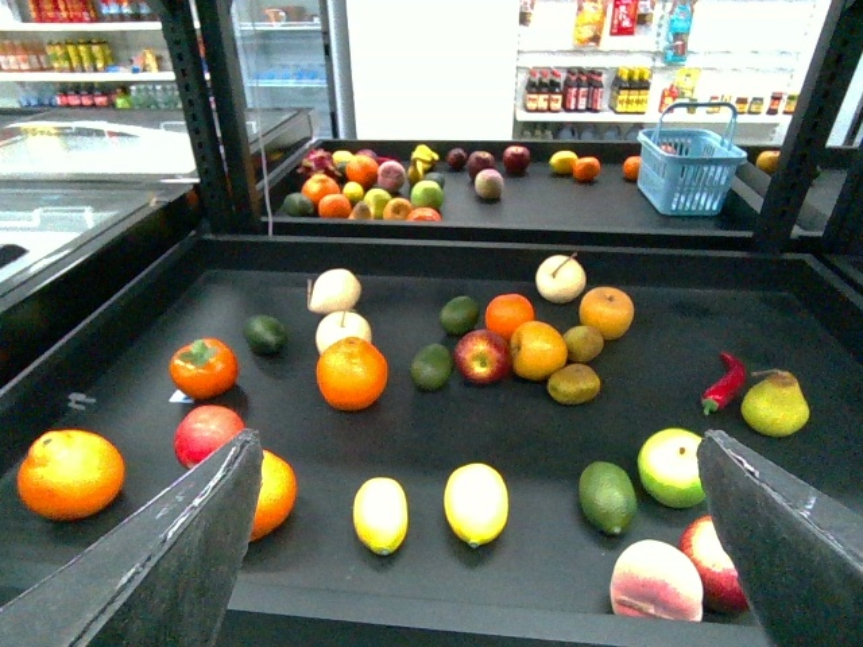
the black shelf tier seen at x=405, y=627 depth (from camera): 43.5 centimetres
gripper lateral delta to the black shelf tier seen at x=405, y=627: 3.0 centimetres to the left
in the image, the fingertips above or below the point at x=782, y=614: above
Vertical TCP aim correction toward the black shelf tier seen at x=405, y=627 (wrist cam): down
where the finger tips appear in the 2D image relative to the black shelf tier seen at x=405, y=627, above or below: above
